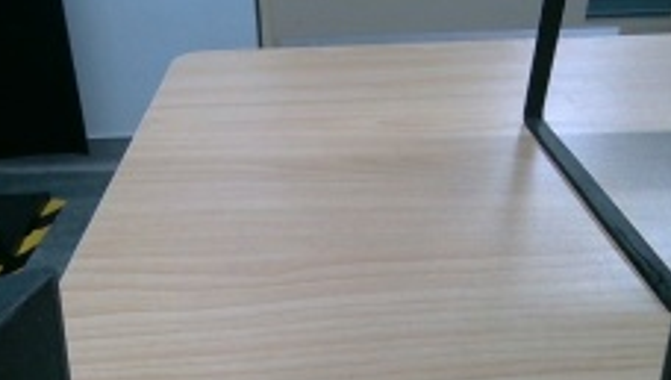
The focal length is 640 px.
Depth reading at the surface at 660,107? Use mm.
Answer:
476 mm
Report the point-to-point distance between the surface at 219,275 and the surface at 207,160. Use mm.
Answer:
127 mm
Could you estimate how far the surface at 207,160 is from the camera? Use mm.
Answer:
391 mm
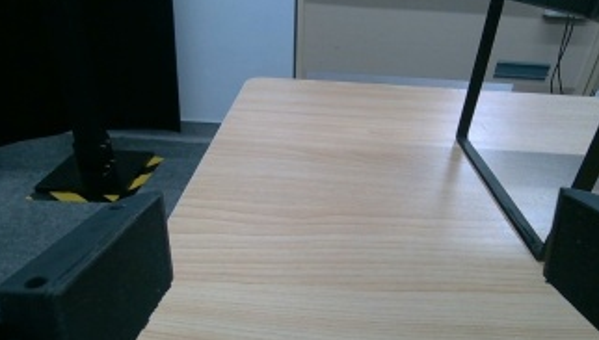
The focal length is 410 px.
Depth reading at the surface at 67,140? Use mm.
Answer:
1786 mm
Report the point-to-point distance between the surface at 350,220 and the surface at 382,294. Use mm.
Answer:
76 mm
Could you estimate how far the surface at 510,19 is from the camera? Use mm.
Answer:
1496 mm
